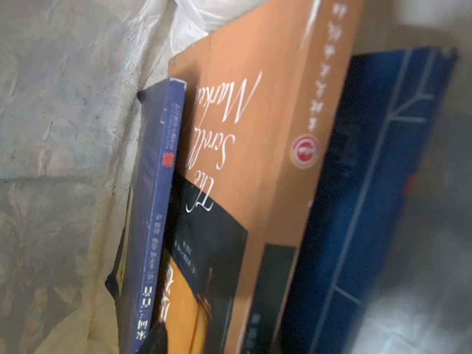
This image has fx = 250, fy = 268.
Which way should you move, and how far in each direction, so you point directly at the navy book at pixel <396, 83>? I need it in centimeters. Return JSON. Positive means right and up.
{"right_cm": 4.7, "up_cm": 8.3}
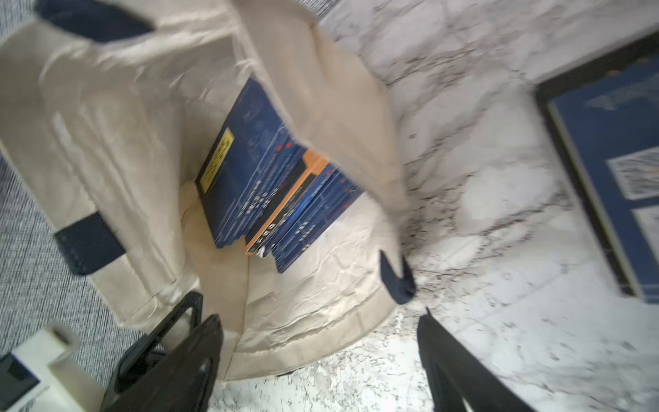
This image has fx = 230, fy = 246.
Which way should you move, and how far in each direction, so you point directly at the bag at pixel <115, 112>? I need it in centimeters. Return JSON. Positive means right and up.
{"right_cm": -17.5, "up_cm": 6.4}
